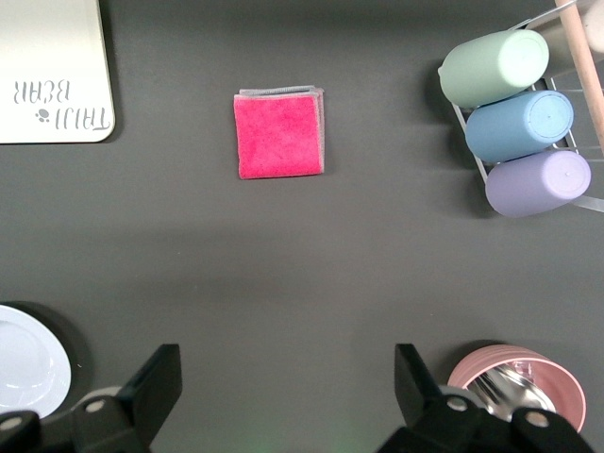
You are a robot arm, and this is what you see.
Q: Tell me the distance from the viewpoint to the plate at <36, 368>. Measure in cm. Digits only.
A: 61.4
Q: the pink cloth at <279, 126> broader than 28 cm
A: no
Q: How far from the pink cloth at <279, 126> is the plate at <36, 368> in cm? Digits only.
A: 57.7
